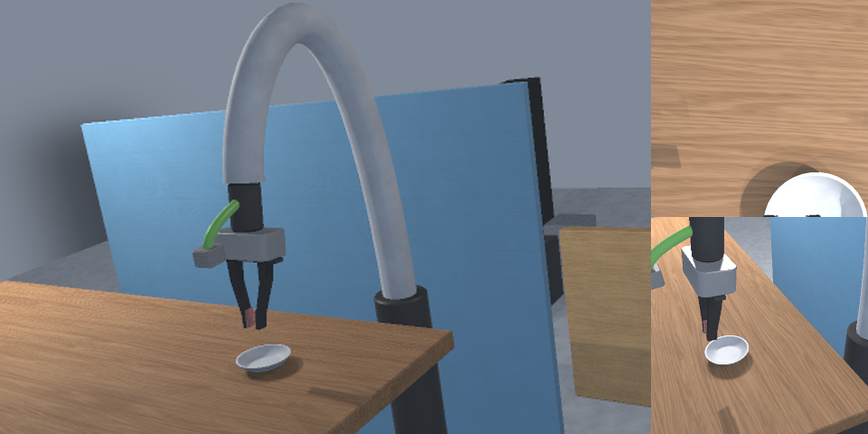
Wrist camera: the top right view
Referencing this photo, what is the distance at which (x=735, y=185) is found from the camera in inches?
7.69

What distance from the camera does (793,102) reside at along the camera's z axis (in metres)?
0.19

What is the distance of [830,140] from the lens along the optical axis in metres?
0.19

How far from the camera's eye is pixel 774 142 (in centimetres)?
19.1

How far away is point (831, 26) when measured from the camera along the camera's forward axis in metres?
0.18

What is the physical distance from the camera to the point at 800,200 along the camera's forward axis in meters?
0.19

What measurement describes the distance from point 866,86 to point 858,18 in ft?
0.19

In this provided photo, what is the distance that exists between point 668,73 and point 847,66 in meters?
0.15

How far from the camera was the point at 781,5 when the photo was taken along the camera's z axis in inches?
7.41

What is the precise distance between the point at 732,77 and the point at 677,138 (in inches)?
2.73

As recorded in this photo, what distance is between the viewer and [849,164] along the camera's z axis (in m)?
0.18

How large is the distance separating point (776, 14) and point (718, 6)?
49 millimetres

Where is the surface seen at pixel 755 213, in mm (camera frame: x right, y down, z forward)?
(-4, 89, 194)

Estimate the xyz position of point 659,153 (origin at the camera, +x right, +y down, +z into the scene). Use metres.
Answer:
(-0.083, 0.038, 0.201)

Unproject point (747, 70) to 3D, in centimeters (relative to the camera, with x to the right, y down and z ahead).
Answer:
(-1.0, -3.2, 19.2)

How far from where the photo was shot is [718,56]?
0.638ft
